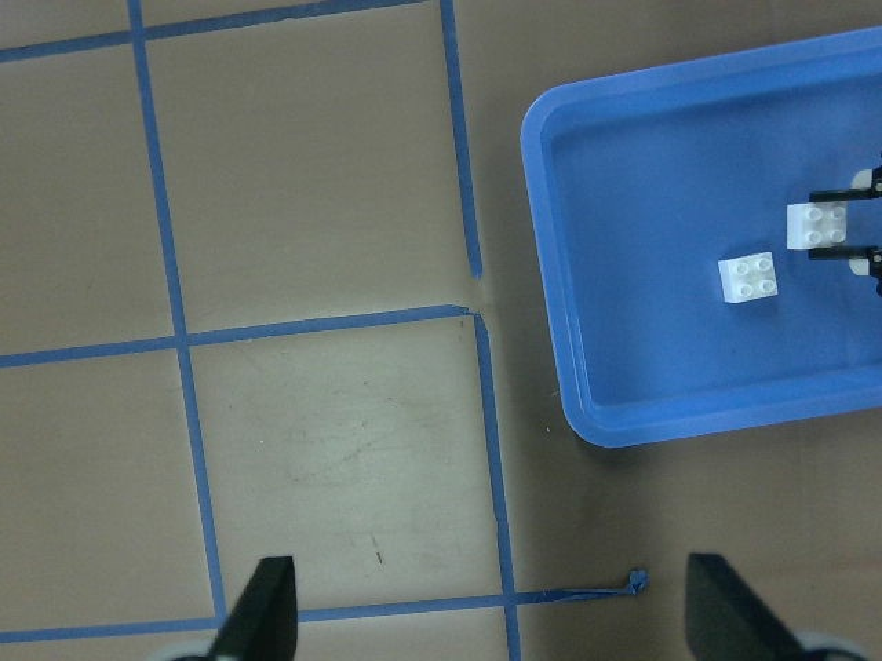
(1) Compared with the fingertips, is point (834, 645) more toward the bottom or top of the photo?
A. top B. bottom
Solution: B.
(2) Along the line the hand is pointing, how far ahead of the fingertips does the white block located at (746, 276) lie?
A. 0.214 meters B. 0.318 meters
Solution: B.
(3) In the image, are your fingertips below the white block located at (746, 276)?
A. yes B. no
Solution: A.
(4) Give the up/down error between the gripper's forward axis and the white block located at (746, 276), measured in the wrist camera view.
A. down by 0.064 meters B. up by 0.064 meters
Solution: B.
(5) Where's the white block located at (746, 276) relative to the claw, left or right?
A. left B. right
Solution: B.
